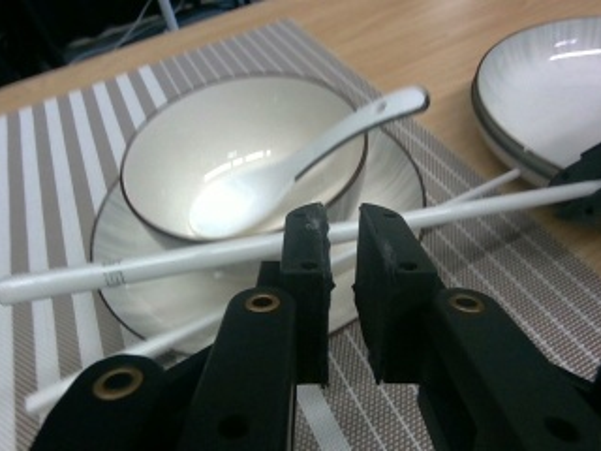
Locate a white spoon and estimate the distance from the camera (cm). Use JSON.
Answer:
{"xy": [308, 156], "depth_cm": 19.4}

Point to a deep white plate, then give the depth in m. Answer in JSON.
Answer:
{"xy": [581, 85], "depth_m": 0.284}

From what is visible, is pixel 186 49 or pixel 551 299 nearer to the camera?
pixel 551 299

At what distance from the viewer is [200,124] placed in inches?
8.88

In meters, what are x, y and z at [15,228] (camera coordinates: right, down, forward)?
(-0.194, 0.002, 0.277)

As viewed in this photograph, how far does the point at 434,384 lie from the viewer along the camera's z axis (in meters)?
0.074

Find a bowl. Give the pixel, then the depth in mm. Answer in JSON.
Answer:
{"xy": [231, 141], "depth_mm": 235}

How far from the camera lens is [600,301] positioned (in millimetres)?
197

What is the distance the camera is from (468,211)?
160mm

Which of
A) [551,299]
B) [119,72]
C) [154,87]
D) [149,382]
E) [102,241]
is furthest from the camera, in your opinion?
[119,72]

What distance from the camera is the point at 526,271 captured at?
0.212 meters

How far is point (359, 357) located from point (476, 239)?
95mm

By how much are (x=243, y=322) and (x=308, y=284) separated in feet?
0.052

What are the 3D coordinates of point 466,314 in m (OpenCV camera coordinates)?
(0.028, 0.015, 0.069)

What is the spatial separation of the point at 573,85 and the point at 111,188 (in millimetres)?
318

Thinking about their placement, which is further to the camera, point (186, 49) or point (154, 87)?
point (186, 49)

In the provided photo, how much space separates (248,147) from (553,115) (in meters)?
0.203

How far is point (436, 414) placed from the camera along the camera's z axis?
2.79 inches

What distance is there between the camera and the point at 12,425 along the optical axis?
19.3 centimetres

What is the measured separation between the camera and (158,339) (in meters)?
0.175
